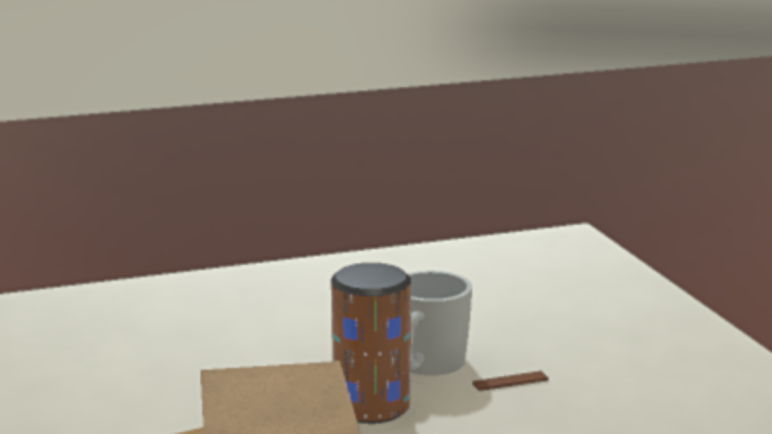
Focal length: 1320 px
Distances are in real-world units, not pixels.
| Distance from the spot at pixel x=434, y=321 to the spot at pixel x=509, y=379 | 85mm |
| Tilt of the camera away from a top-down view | 71° |
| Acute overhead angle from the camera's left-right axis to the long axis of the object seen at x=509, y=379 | 18° |
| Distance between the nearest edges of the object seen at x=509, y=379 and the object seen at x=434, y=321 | 28mm |
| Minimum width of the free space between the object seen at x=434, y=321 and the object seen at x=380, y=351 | 5mm |
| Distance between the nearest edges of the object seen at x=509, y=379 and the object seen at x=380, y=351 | 65mm |
